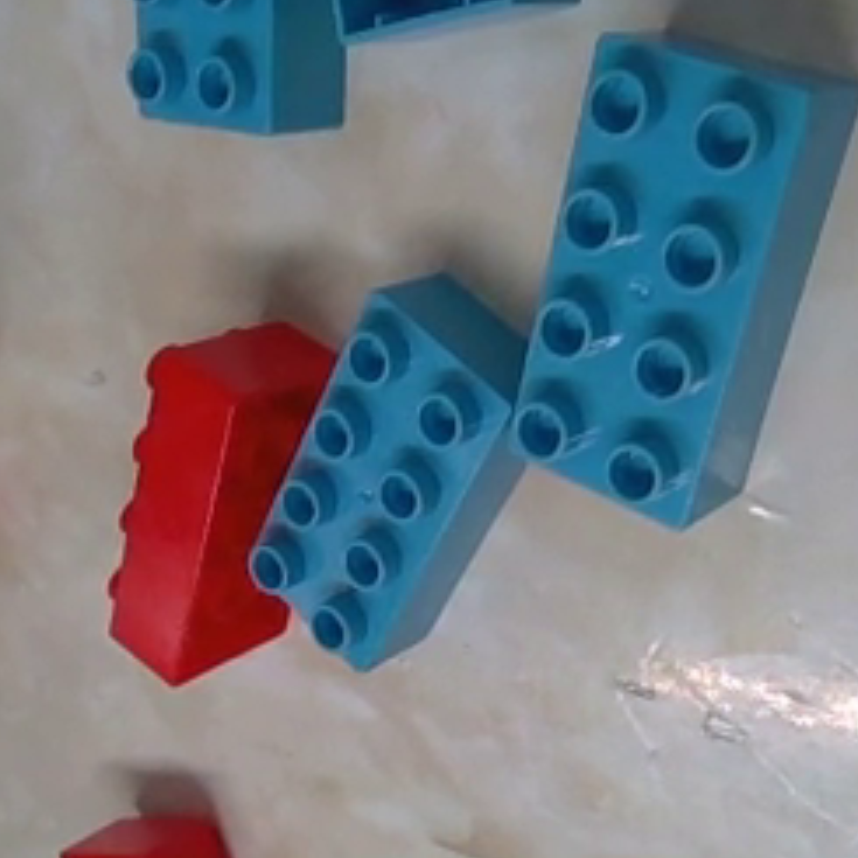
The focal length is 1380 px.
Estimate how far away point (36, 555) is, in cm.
33.1
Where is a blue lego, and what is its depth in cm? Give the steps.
Location: (400, 474)
Opposite edges: (314, 631), (484, 309)
Size in pixels = sqrt((484 - 314)**2 + (631 - 309)**2) = 364 px
Actual size ~ 6.4 cm
Distance = focal length * actual size / size in pixels = 1380 * 6.4 / 364 = 24.3 cm
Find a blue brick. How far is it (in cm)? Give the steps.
Location: (705, 166)
Opposite edges: (621, 503), (733, 58)
Size in pixels = sqrt((733 - 621)**2 + (503 - 58)**2) = 459 px
Actual size ~ 6.2 cm
Distance = focal length * actual size / size in pixels = 1380 * 6.2 / 459 = 18.6 cm
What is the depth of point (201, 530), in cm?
24.4
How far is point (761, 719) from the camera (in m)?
0.221
